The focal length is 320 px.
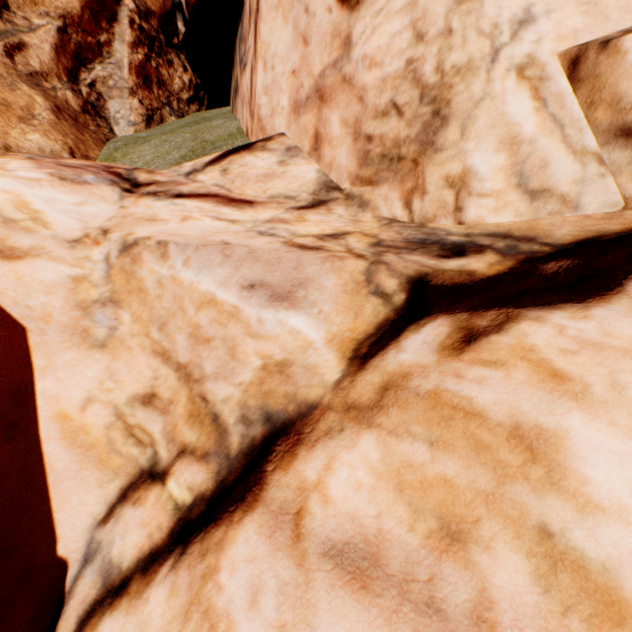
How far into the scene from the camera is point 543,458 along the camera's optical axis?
5.79 feet

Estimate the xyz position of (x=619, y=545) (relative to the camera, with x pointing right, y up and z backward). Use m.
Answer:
(1.48, -1.12, -1.54)

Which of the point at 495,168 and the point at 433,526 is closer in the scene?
the point at 433,526

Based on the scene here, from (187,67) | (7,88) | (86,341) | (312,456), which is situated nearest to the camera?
(312,456)

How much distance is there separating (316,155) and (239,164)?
1698 millimetres

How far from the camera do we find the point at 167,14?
11570 mm

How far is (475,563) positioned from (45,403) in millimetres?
4206

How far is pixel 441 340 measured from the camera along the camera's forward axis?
263 cm

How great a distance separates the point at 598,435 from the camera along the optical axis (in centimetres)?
171

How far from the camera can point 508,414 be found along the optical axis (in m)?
1.91

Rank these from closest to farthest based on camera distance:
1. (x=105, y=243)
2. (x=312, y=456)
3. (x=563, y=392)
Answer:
(x=563, y=392) → (x=312, y=456) → (x=105, y=243)

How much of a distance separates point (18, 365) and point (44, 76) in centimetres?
1061

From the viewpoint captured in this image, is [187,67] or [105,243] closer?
[105,243]

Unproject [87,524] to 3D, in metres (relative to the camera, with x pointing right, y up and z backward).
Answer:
(-2.11, -1.93, -2.91)

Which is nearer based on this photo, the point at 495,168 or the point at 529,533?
the point at 529,533

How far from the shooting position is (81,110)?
1034 cm

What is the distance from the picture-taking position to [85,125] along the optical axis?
34.1ft

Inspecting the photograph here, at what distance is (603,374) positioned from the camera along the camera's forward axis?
1905 mm

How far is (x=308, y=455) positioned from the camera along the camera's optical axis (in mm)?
2350

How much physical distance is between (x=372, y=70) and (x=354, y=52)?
62cm

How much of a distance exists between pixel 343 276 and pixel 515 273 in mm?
1679

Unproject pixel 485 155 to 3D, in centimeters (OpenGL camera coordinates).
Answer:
(195, 185, -364)

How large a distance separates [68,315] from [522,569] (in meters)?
5.10
